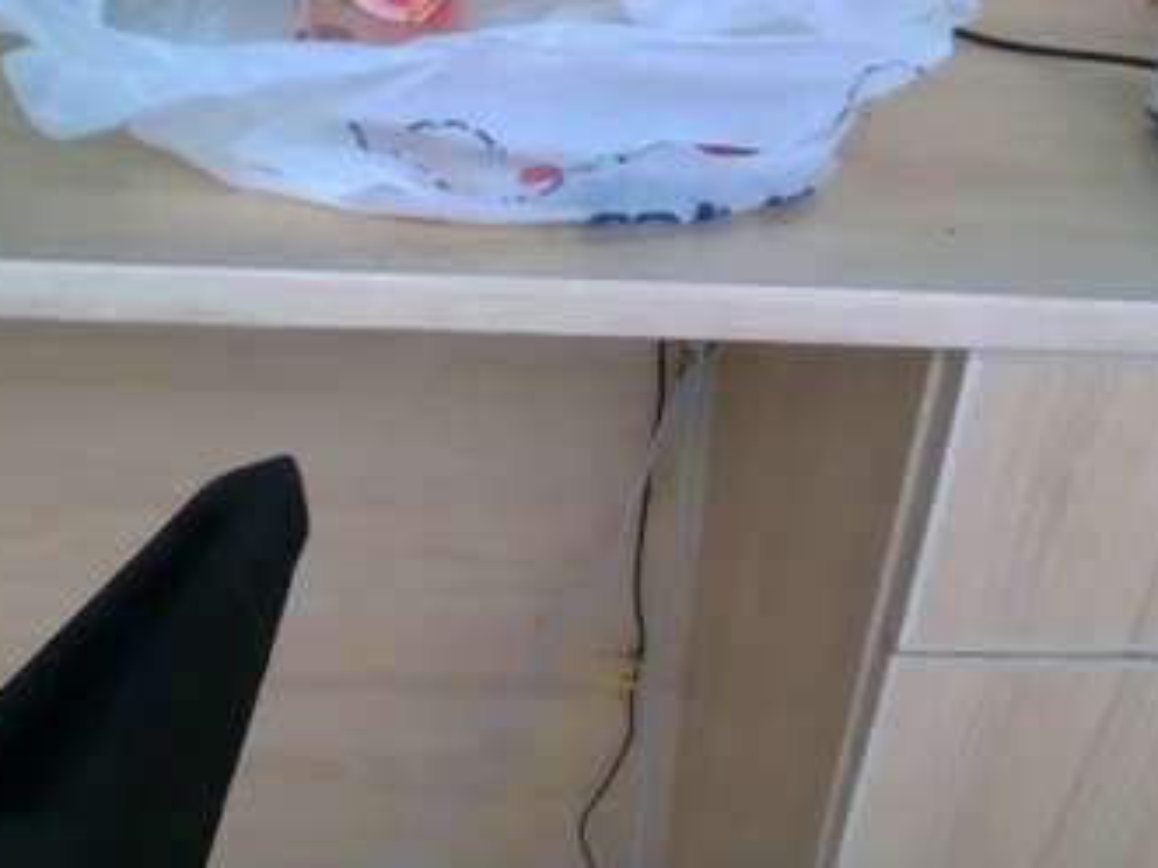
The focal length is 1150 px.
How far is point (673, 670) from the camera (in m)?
1.058
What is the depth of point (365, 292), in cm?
35.3
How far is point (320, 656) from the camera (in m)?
1.063
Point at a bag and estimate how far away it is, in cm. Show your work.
Position in the image: (351, 120)
Edges: (8, 56), (942, 56)
Size in pixels = 942 - 8 = 934 px
Physical size ≈ 30.7 cm
Distance = focal length * physical size / size in pixels = 1150 * 30.7 / 934 = 37.8 cm
